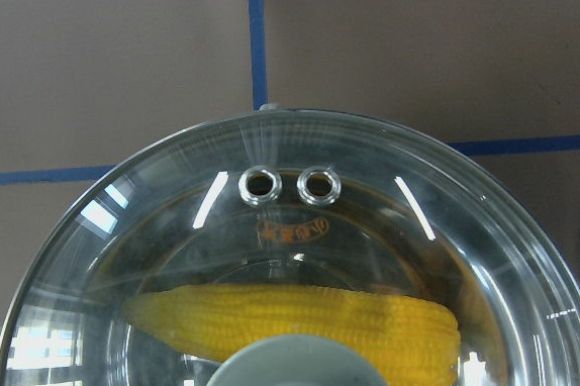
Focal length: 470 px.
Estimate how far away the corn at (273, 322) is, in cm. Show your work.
Actual size ~ 16.9 cm
Edge pixels: (134, 298), (458, 354)
Size in pixels = sqrt((458 - 134)**2 + (354 - 298)**2) = 329 px
Distance from the camera = focal length * actual size / size in pixels = 470 * 16.9 / 329 = 24.1 cm
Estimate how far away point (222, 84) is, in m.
0.336
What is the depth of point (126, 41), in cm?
34.1
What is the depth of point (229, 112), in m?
0.335
